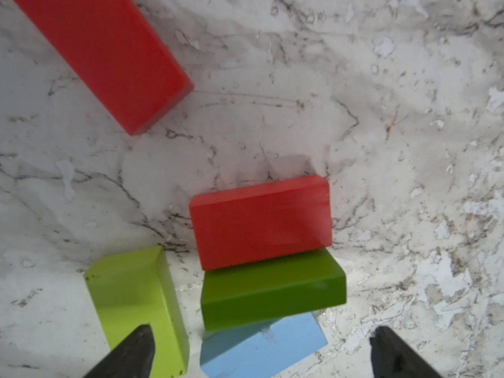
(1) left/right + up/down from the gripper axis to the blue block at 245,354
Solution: left 0.007m, then down 0.036m
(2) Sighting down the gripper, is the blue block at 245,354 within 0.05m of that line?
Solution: yes
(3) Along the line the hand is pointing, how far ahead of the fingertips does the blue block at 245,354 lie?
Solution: 0.016m
